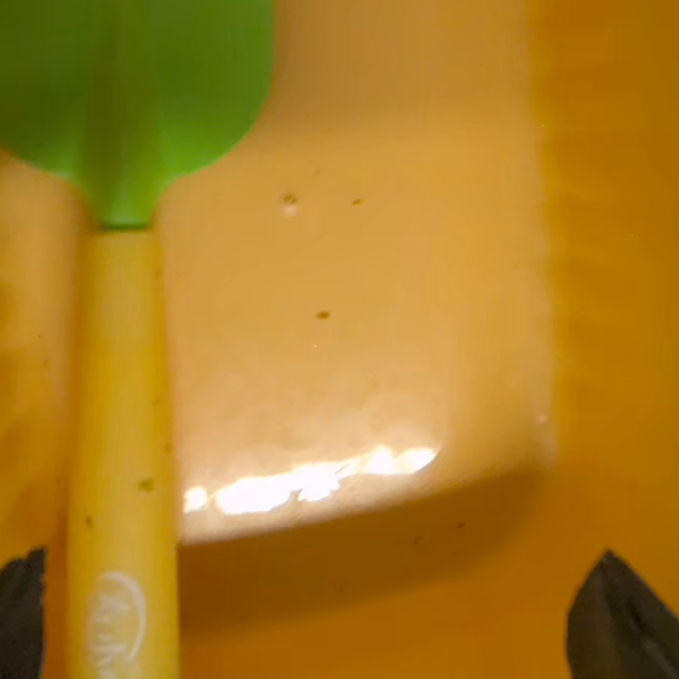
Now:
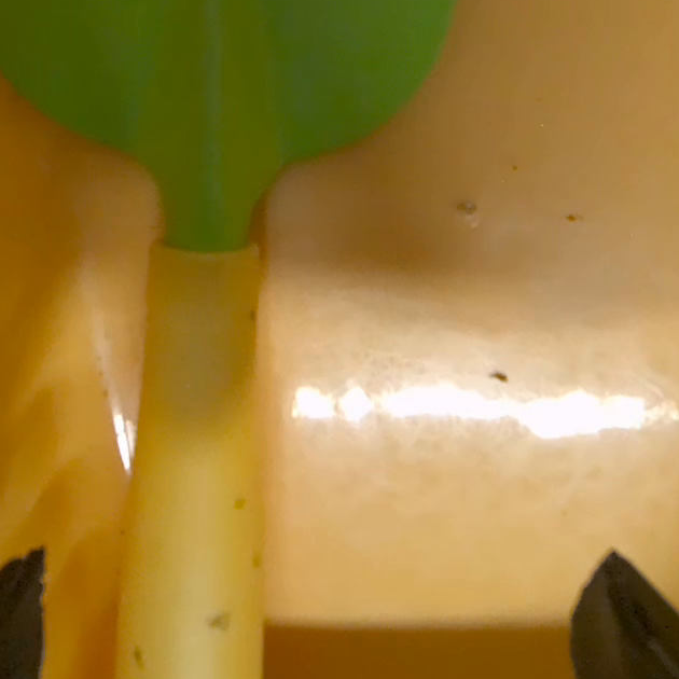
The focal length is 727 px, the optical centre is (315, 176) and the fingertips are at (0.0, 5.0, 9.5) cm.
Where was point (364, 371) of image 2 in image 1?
[232, 319]
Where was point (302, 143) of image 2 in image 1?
[182, 161]
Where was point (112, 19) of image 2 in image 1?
[53, 74]
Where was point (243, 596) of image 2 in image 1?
[160, 469]
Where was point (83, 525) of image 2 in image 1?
[33, 465]
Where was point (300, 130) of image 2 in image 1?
[180, 153]
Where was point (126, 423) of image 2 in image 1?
[60, 376]
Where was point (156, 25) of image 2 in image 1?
[83, 77]
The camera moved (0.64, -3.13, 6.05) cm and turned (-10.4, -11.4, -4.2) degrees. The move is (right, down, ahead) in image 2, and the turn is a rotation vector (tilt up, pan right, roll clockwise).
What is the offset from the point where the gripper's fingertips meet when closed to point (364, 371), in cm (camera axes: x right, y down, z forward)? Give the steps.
Same point in image 1: (232, 319)
Lens distortion: small
Without the rotation = (232, 319) rotated by (10.4, 11.4, 4.2) degrees = (372, 184)
Shift in y = 184 - 371 = -187 px
Pixels from centre = 184 - 176 = 8 px
Depth = (focal length × move down - pixels from centre × move ahead) / shift = (727 × (-3.13) - 8 × 6.05) / (-187) = (-2275.51 - 48.4) / (-187) = -2323.91 / (-187) = 12.4 cm
Right of the camera ≈ 0.8 cm
Down from the camera ≈ 3.1 cm
From the fingertips = (right, down, depth) - fingertips = (0.8, 3.1, 12.4) - (0.0, 5.0, 9.5) = (0.8, -1.9, 2.9) cm
Between the fingers? no
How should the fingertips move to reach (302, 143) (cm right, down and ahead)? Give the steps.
Same point in image 1: (182, 161)
Lens distortion: small
Without the rotation = (182, 161) rotated by (10.4, 11.4, 4.2) degrees = (333, 24)
Shift in y = 24 - 143 = -119 px
Pixels from centre = 24 - 176 = -152 px
Depth = (focal length × move down - pixels from centre × move ahead) / shift = (727 × (-3.13) - (-152) × 6.05) / (-119) = (-2275.51 - (-919.6)) / (-119) = -1355.91 / (-119) = 11.4 cm
Right of the camera = (x - centre x) × depth / focal length = (302 - 315) × 11.4 / 727 = -0.2 cm
Down from the camera = (y - centre y) × depth / focal length = (143 - 176) × 11.4 / 727 = -0.5 cm
From the fingertips = (right, down, depth) - fingertips = (-0.2, -0.5, 11.4) - (0.0, 5.0, 9.5) = (-0.2, -5.5, 1.9) cm
Between the fingers? no
